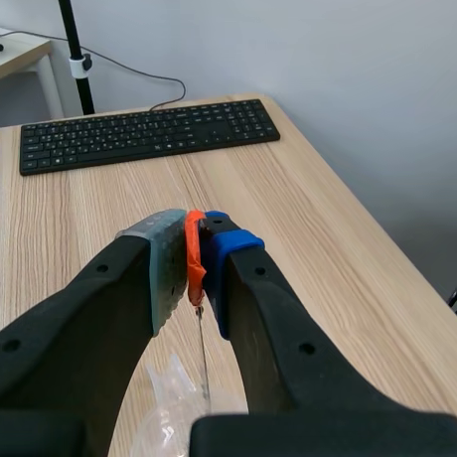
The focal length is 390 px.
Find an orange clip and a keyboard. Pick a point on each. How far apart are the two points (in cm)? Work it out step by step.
Orange clip: at (197, 272), depth ≈ 11.3 cm
Keyboard: at (117, 138), depth ≈ 62.8 cm
Difference across the image ≈ 22.4 cm
Depth difference = 62.8 - 11.3 = 51.5 cm
Total distance = √(difference across the image² + depth difference²) = √(22.4² + 51.5²) = 56.2 cm
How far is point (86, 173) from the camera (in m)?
0.59
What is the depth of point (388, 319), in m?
0.44
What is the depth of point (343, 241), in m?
0.52
